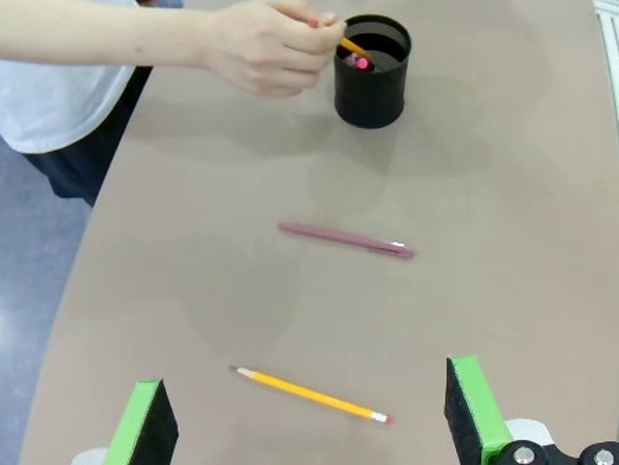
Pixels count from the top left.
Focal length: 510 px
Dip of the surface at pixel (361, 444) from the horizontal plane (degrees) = 0
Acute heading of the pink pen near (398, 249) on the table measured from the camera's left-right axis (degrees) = 15
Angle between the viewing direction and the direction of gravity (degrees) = 23
